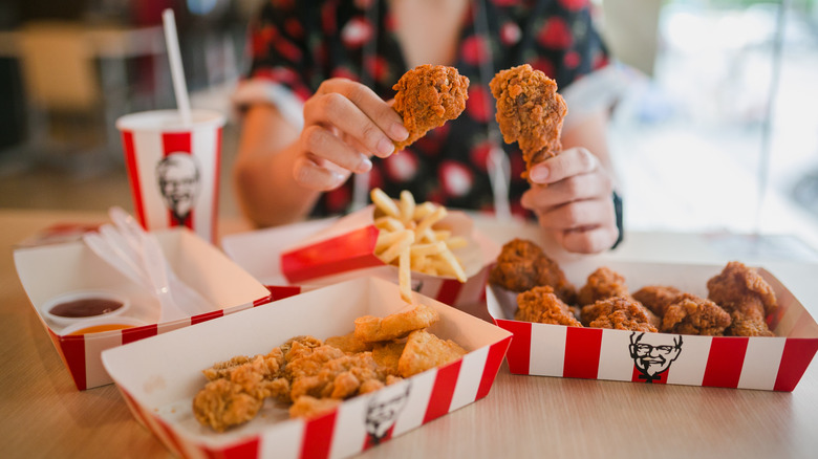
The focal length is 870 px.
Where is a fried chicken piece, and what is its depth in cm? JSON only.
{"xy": [529, 112], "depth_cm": 55.4}
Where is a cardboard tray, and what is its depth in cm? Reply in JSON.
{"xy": [353, 256], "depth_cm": 61.1}
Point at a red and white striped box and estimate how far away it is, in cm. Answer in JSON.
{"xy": [679, 349], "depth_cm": 51.7}
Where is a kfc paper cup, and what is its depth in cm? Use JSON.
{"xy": [174, 168], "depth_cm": 68.2}
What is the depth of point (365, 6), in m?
0.935
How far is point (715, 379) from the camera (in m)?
0.528
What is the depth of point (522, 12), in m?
0.931
